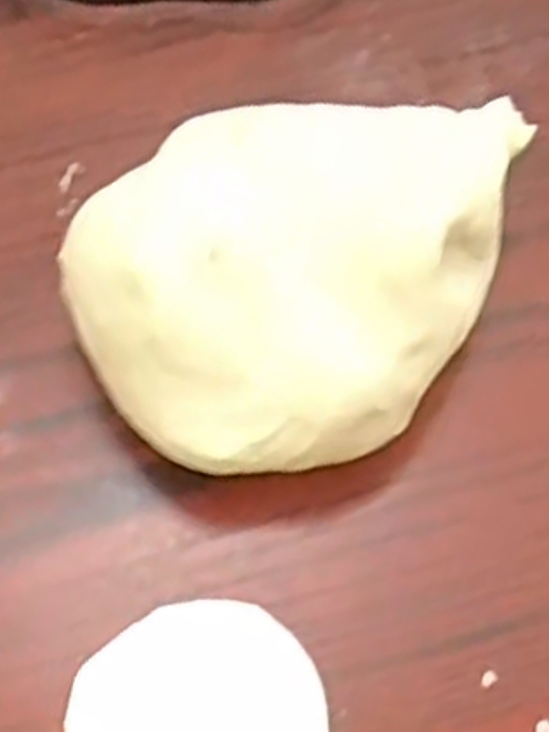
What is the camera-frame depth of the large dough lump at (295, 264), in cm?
36.2
